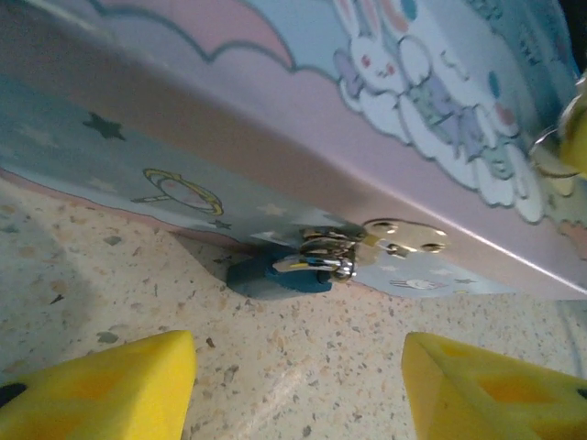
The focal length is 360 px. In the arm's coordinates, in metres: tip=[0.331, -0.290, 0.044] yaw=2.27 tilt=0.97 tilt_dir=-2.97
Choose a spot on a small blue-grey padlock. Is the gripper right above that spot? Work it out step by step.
Small blue-grey padlock: at (274, 274)
Where the gripper would land: (243, 346)
Gap right in the image ~ -0.006 m, ignoring height (the point only appears right of the landing spot because of the viewpoint)
Gap up in the image ~ 0.019 m
Image right, in the arm's axes = (cos(yaw), sin(yaw)) = (cos(2.27), sin(2.27)) = (-0.644, 0.765)
Image up, in the arm's axes = (-sin(yaw), cos(yaw)) = (-0.765, -0.644)
Move = gap right * image right + gap up * image up = -0.006 * (-0.644, 0.765) + 0.019 * (-0.765, -0.644) = (-0.011, -0.017) m
Target = tip + move = (0.331, -0.290) + (-0.011, -0.017) = (0.320, -0.307) m
Length of the move = sqrt((-0.011)**2 + (-0.017)**2) = 0.02025 m
Lined up (within 0.02 m)? 0.02025 >= 0.02, so no
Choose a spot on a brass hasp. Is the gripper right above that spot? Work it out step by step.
Brass hasp: at (404, 236)
Where the gripper would land: (243, 346)
Gap right in the image ~ 0.004 m
Gap up in the image ~ 0.024 m
Image right, in the arm's axes = (cos(yaw), sin(yaw)) = (cos(2.27), sin(2.27)) = (-0.644, 0.765)
Image up, in the arm's axes = (-sin(yaw), cos(yaw)) = (-0.765, -0.644)
Move = gap right * image right + gap up * image up = 0.004 * (-0.644, 0.765) + 0.024 * (-0.765, -0.644) = (-0.021, -0.012) m
Target = tip + move = (0.331, -0.290) + (-0.021, -0.012) = (0.310, -0.302) m
Length of the move = sqrt((-0.021)**2 + (-0.012)**2) = 0.024 m
Lined up (within 0.02 m)? 0.024 >= 0.02, so no
